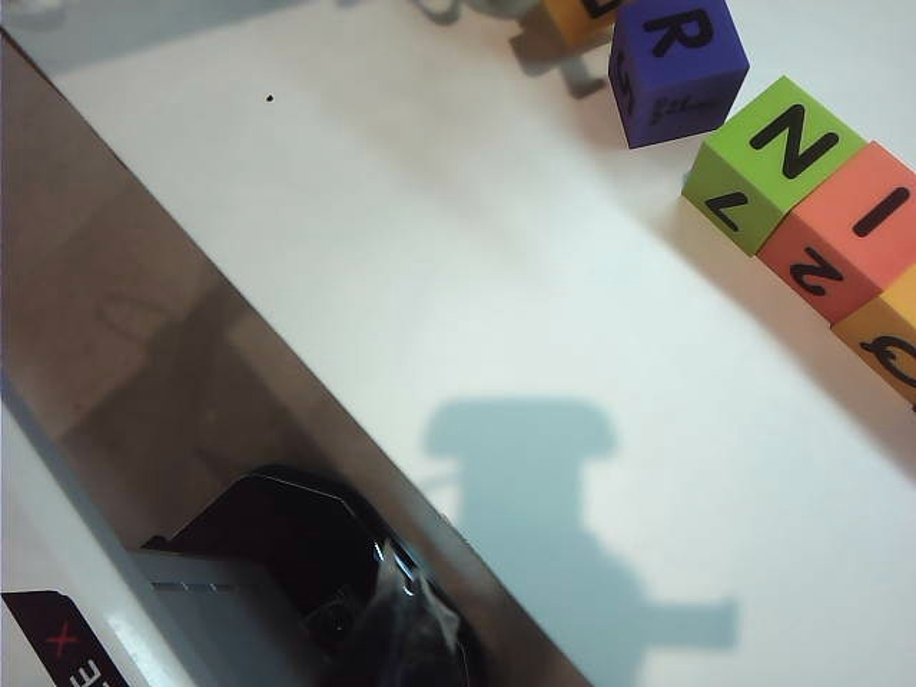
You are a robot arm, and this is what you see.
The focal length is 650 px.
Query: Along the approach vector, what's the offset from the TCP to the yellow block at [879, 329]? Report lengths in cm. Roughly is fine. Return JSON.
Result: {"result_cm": 19}
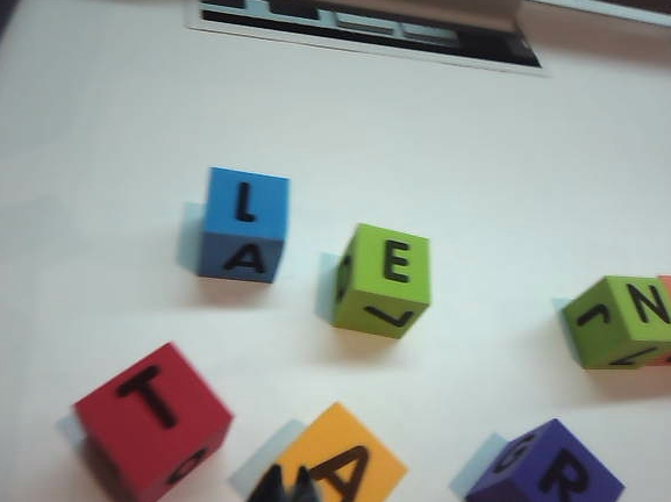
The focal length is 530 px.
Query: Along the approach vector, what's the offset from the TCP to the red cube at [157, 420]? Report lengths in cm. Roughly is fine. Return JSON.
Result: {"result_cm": 11}
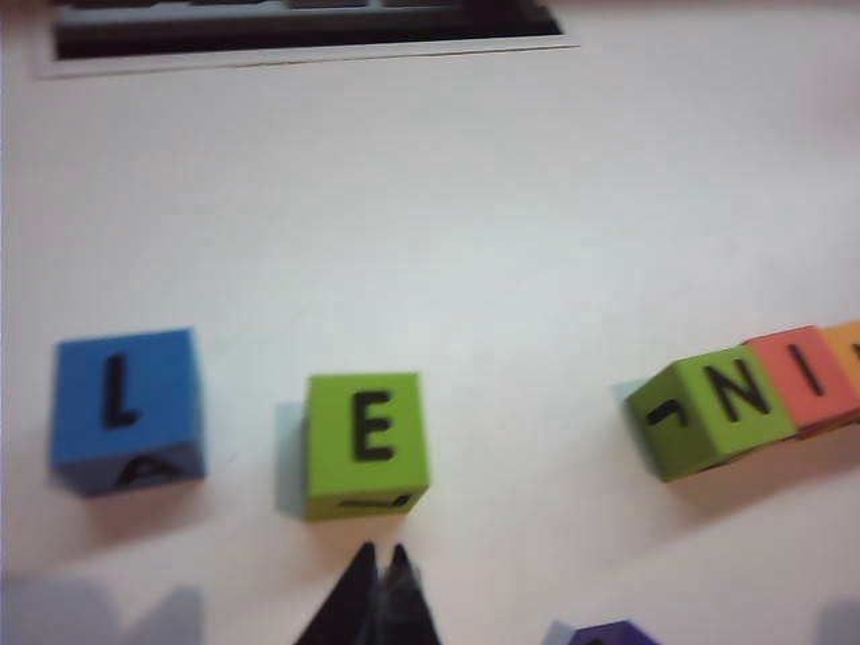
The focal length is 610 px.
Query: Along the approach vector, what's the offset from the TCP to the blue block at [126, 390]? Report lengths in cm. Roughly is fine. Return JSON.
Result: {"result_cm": 14}
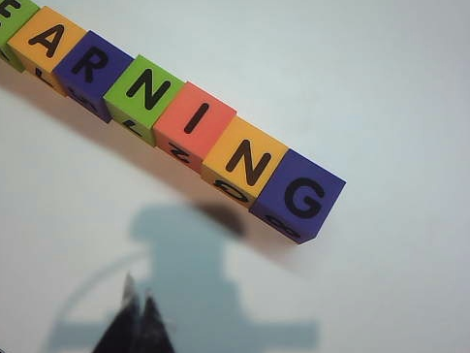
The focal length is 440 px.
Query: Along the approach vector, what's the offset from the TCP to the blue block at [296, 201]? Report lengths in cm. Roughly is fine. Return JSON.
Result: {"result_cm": 20}
